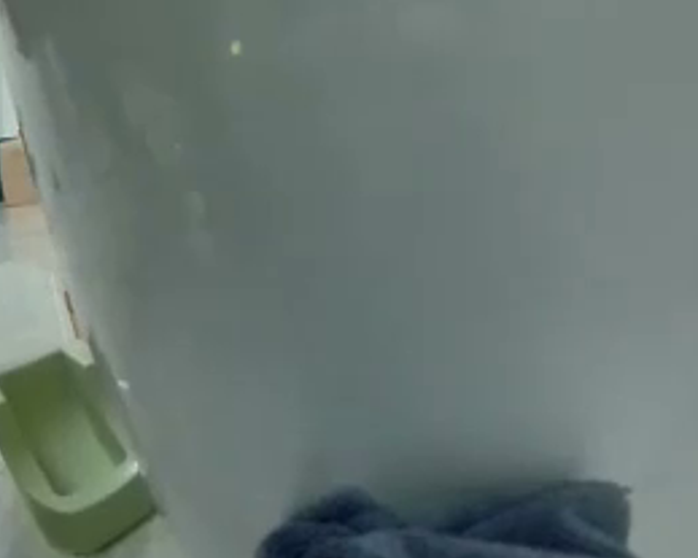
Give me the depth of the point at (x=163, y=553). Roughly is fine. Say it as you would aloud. nine inches
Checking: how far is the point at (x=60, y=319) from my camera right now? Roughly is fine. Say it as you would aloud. twenty-four inches
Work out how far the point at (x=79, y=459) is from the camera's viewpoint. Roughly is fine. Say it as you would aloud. eleven inches
